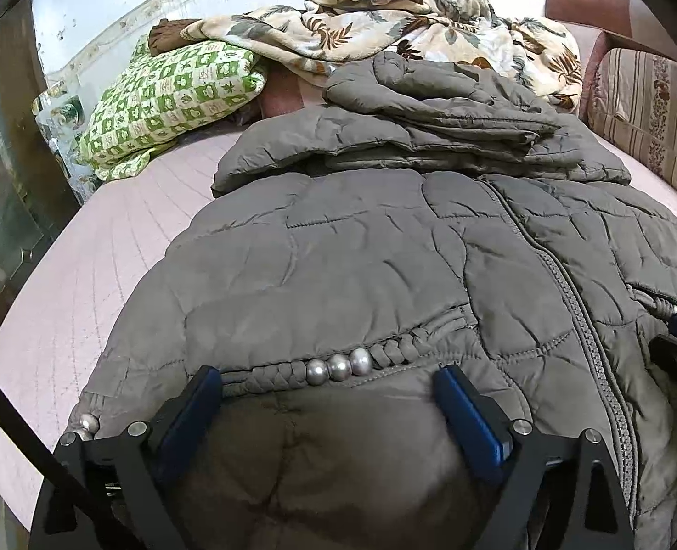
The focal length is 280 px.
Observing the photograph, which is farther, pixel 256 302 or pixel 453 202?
pixel 453 202

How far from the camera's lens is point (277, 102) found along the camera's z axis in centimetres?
52.1

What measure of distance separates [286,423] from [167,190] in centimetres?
41.8

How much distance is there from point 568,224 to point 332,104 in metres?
0.259

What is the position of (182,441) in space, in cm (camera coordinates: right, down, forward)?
(-4.9, 5.2, 6.8)

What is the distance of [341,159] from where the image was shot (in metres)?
0.234

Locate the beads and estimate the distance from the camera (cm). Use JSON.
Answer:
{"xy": [339, 366], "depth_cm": 10.6}

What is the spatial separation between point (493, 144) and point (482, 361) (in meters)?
0.202

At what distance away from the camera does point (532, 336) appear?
0.316 feet

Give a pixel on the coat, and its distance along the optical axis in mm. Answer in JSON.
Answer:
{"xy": [378, 258], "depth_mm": 144}

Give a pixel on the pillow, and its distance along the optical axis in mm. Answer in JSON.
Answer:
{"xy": [171, 98], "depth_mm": 408}

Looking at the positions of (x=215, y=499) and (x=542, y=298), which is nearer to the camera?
(x=215, y=499)

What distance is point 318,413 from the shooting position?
9.4cm

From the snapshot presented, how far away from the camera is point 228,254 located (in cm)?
16.1

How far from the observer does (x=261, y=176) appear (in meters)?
0.241

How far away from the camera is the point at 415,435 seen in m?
0.082

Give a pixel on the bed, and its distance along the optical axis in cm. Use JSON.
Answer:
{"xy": [102, 240], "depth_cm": 30.2}

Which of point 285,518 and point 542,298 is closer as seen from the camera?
point 285,518

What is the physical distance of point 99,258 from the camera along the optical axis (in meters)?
0.265

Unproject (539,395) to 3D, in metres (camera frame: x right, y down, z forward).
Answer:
(0.075, 0.044, 0.078)

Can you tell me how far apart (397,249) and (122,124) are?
0.664 m
